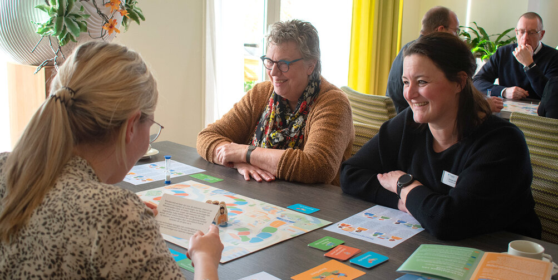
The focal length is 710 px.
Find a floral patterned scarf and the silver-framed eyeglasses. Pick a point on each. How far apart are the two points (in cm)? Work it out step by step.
Floral patterned scarf: at (285, 121), depth ≈ 256.6 cm
Silver-framed eyeglasses: at (280, 63), depth ≈ 249.2 cm
Offset in the image plane ≈ 20.1 cm
Depth offset = 256.6 − 249.2 = 7.4 cm
Total distance = √(offset in the image plane² + depth offset²) = √(20.1² + 7.4²) = 21.4 cm
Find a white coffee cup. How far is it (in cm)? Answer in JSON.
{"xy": [528, 250], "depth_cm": 158.9}
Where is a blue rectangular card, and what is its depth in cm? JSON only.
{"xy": [369, 259], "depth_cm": 160.7}
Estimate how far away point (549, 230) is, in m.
2.116
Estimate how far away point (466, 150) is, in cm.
194.4
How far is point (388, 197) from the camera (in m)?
1.993
